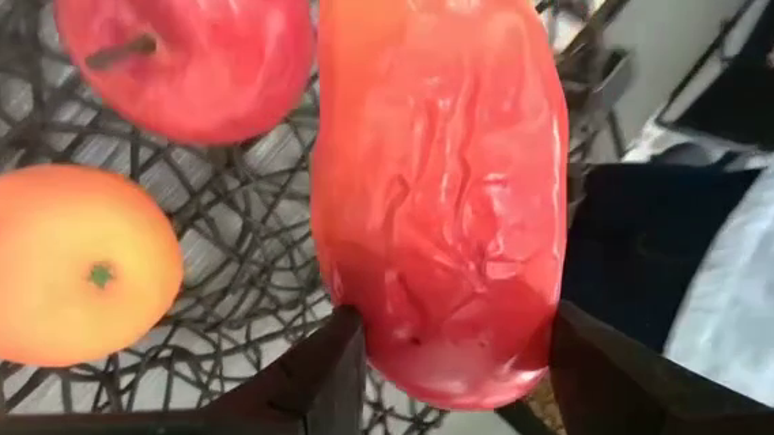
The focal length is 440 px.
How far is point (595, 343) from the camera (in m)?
0.081
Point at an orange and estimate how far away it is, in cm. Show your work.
Position in the image: (67, 277)
Edges: (77, 166), (77, 363)
Size in the image = 363 - 166 = 197 px
Physical size ≈ 7.5 cm
Depth = focal length · physical size / size in the image = 440 · 7.5 / 197 = 16.8 cm
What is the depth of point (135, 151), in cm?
20.7
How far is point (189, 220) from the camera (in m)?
0.235
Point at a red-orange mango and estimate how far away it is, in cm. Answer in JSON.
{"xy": [441, 204], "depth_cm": 9.6}
